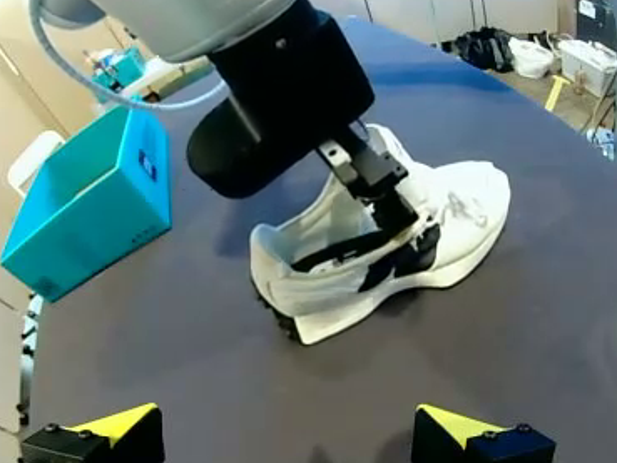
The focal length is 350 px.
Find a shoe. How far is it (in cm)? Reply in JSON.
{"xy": [346, 273], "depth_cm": 29.3}
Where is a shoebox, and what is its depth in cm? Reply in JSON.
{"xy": [97, 201], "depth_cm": 45.6}
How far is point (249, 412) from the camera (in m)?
0.331
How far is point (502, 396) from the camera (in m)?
0.256
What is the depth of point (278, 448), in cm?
30.1
